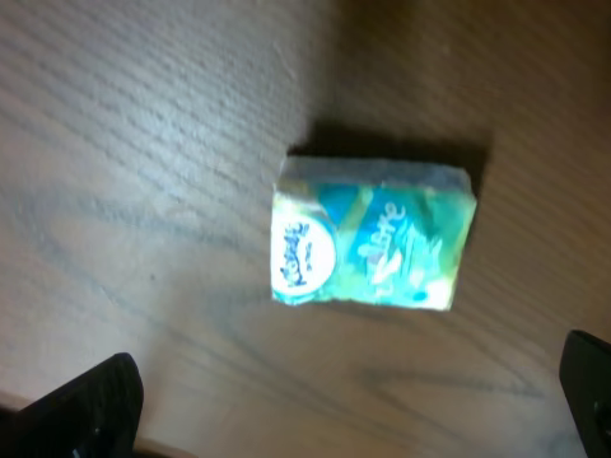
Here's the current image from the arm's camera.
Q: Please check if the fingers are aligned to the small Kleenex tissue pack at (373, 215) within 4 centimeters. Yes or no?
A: yes
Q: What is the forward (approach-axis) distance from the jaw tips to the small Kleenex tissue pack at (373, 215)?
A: 0.060 meters
